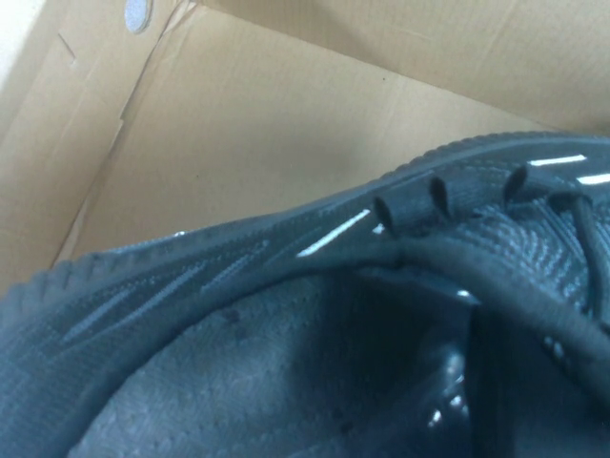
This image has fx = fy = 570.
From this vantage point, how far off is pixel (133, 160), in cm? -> ~34.0 cm.
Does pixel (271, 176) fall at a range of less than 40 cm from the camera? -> Yes.
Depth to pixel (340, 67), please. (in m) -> ~0.343 m.
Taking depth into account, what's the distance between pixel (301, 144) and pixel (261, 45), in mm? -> ~67 mm.
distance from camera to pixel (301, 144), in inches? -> ~13.3 in.
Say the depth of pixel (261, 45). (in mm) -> ~348 mm.
